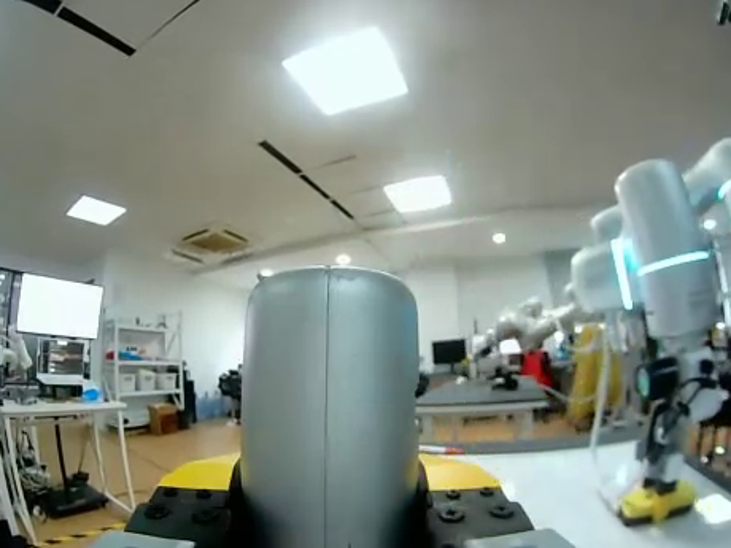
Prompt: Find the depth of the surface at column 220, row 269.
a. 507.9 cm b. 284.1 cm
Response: a

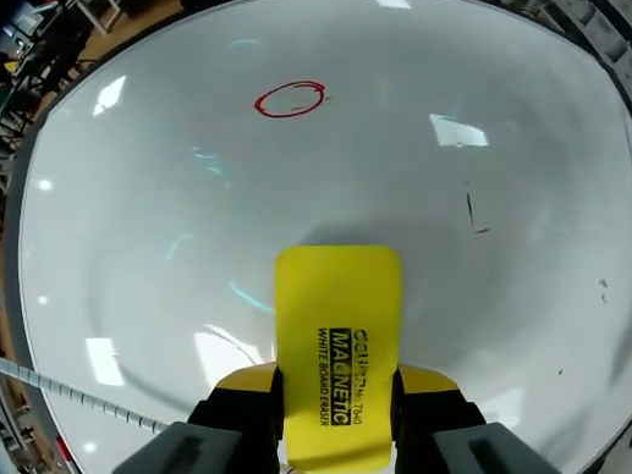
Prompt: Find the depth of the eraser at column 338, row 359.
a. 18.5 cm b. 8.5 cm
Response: b

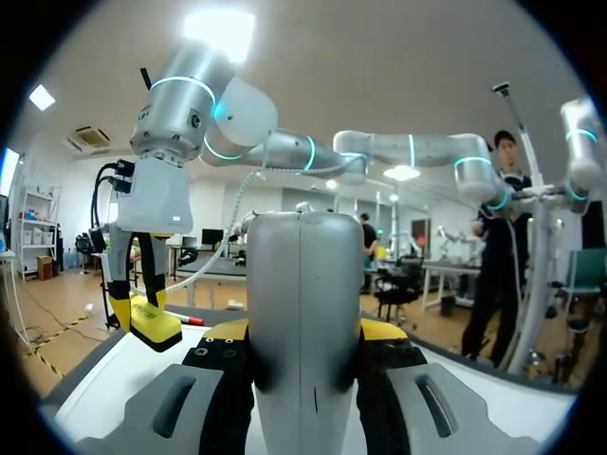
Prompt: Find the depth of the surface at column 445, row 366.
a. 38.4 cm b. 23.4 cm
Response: b

